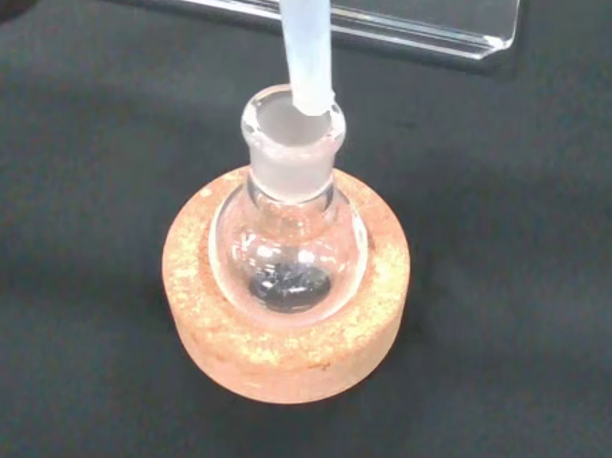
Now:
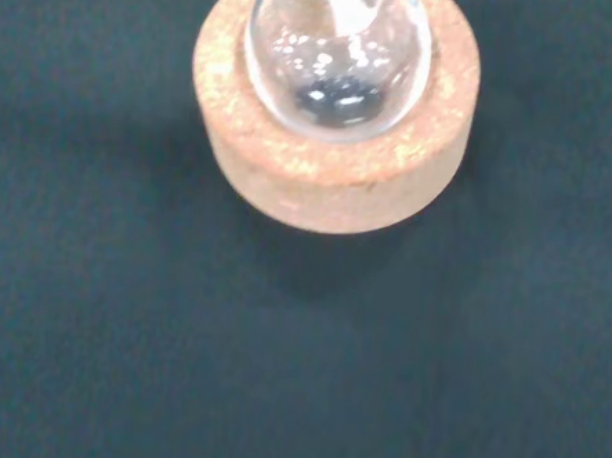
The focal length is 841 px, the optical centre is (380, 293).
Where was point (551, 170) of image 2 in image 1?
[485, 339]
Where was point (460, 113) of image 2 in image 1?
[397, 296]
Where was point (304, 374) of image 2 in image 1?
out of view
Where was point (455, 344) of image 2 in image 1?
out of view
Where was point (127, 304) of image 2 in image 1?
out of view
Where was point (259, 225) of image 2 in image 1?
[222, 395]
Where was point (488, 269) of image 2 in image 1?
[429, 432]
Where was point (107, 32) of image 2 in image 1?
[90, 220]
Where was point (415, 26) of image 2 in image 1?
[358, 226]
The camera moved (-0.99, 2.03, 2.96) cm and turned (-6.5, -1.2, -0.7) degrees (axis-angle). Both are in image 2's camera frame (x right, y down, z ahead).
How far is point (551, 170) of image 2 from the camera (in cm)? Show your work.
Same point in image 1: (485, 339)
Lens distortion: small
With the camera's turn undone = (485, 339) rotated by (6.5, 1.2, 0.7) degrees = (503, 245)
Shift in y = 245 - 170 = 75 px
Pixels from centre = 245 - 293 = -48 px
Depth = (focal length · move down - pixels from centre · move ahead) / shift = (841 · 2.03 - (-48) · 2.96) / 75 = (1707.23 - (-142.08)) / 75 = 1849.31 / 75 = 24.7 cm
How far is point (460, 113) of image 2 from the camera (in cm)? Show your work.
Same point in image 1: (397, 296)
Lens distortion: small
With the camera's turn undone = (397, 296) rotated by (6.5, 1.2, 0.7) degrees = (415, 201)
Shift in y = 201 - 113 = 88 px
Pixels from centre = 201 - 293 = -92 px
Depth = (focal length · move down - pixels from centre · move ahead) / shift = (841 · 2.03 - (-92) · 2.96) / 88 = (1707.23 - (-272.32)) / 88 = 1979.55 / 88 = 22.5 cm
